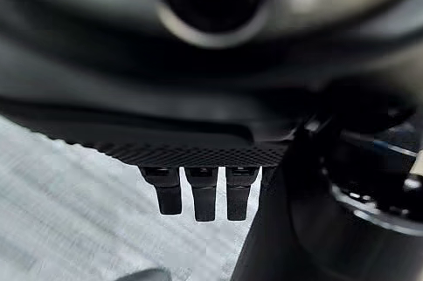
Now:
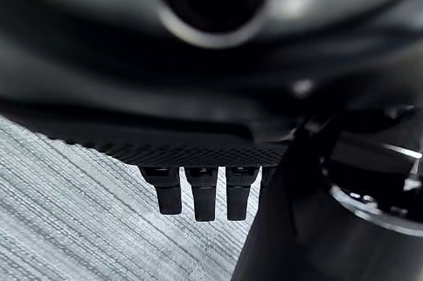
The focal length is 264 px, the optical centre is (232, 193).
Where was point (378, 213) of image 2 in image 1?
on the gripper
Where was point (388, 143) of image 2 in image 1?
on the gripper
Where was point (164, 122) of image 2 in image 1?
on the gripper
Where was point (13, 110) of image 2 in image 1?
on the gripper
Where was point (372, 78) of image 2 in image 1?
on the gripper
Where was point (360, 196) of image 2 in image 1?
on the gripper
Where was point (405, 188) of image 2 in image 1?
on the gripper
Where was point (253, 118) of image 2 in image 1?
on the gripper
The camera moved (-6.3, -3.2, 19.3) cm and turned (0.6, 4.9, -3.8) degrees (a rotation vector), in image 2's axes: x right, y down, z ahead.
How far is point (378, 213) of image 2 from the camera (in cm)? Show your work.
Same point in image 1: it moves with the camera, so can't triangulate
Estimated depth ~ 6.2 cm
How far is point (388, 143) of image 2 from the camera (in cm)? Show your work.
Same point in image 1: it moves with the camera, so can't triangulate
Estimated depth ~ 6.5 cm
